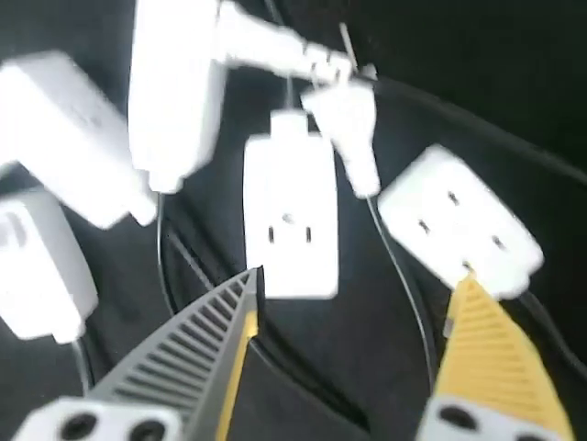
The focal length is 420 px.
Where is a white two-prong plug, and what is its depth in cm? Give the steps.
Pixel: (354, 120)
Edge pixels: (333, 83), (365, 198)
Span in pixels = √((365 − 333)² + (198 − 83)²) = 119 px
True span ≈ 3.9 cm
Distance = focal length × true span / span in pixels = 420 × 3.9 / 119 = 13.8 cm
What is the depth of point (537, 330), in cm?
16.3
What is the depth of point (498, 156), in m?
0.140
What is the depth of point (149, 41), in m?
0.108
